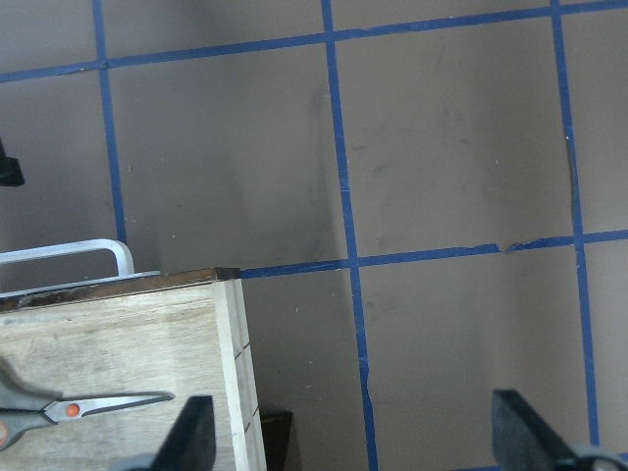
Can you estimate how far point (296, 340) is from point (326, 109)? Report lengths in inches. Close to 9.8in.
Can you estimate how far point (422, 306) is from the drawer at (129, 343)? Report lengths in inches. Close to 11.4in.
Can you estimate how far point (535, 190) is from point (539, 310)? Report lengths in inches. Close to 5.0in.
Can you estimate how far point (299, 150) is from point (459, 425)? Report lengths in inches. Close to 13.5in.
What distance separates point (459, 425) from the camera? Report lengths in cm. Point (459, 425) sits about 49.1cm away.
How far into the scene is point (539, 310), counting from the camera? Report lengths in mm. Its depth is about 485mm.
